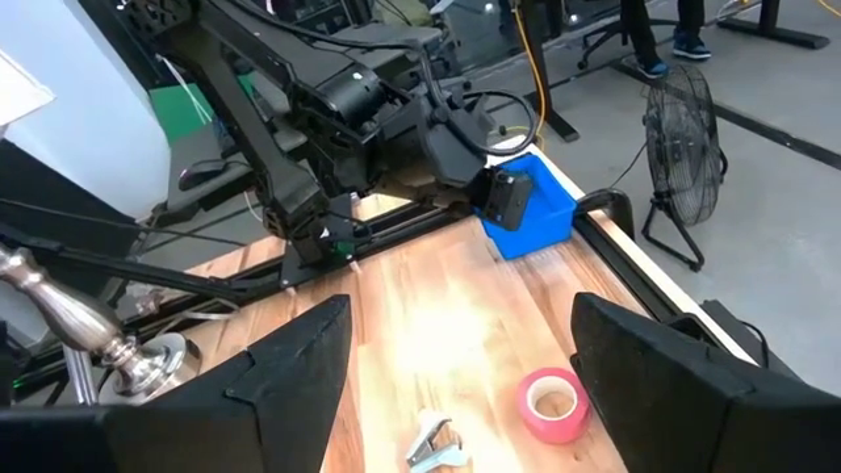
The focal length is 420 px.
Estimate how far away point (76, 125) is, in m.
2.867
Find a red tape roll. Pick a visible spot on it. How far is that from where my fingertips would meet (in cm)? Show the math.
Where the fingertips would meet: pixel (467, 308), depth ~ 10.9 cm
Red tape roll: pixel (559, 428), depth ~ 35.9 cm
Ahead = object depth - fingertip depth = 35.9 - 10.9 = 25.0 cm
Right of the fingertips ~ 10.2 cm
Down from the fingertips ~ 14.6 cm
Distance = sqrt(ahead**2 + right**2 + down**2) = sqrt(25.0**2 + 10.2**2 + 14.6**2) = 30.7 cm
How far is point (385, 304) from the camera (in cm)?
58.0
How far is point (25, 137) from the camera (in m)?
2.686
